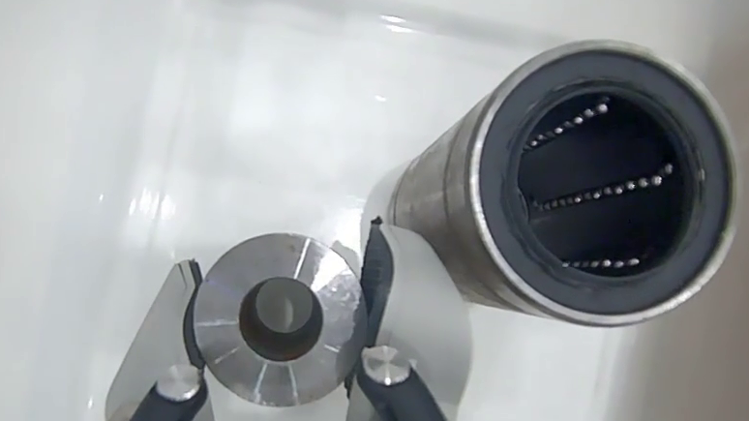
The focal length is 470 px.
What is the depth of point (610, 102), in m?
0.086
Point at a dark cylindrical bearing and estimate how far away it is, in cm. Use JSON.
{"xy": [583, 195], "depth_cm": 10.5}
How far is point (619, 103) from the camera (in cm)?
8.5
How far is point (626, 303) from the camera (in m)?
0.079
